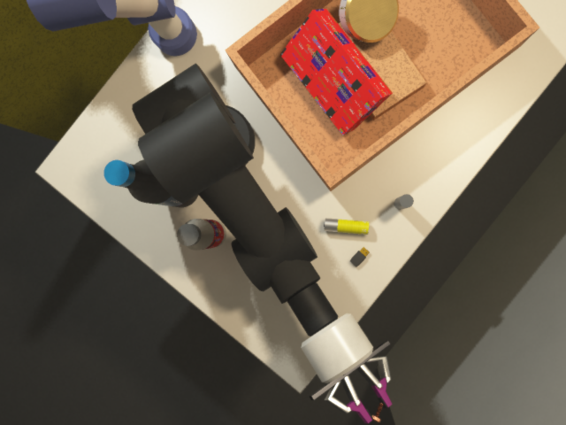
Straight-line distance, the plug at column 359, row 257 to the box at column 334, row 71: 28.8cm.
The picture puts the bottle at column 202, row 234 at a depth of 65.3cm.
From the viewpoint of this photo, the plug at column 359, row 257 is 73.2cm away.
